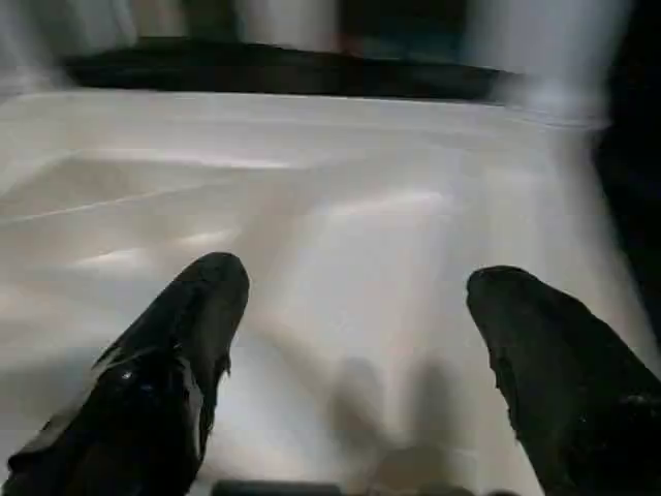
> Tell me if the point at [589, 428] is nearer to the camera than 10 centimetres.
Yes
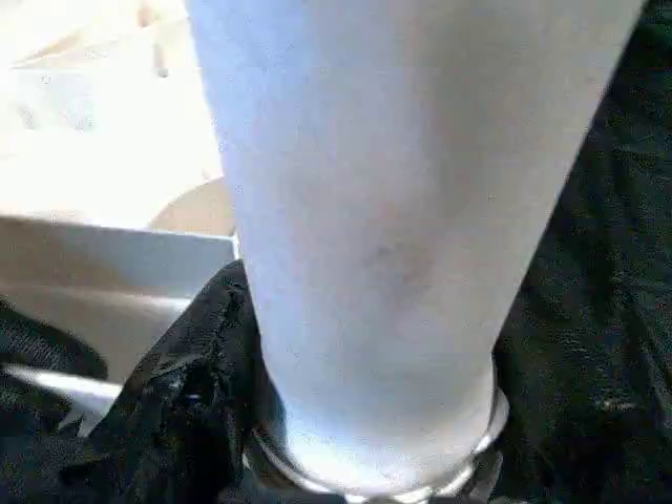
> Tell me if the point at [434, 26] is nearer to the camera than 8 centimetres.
Yes
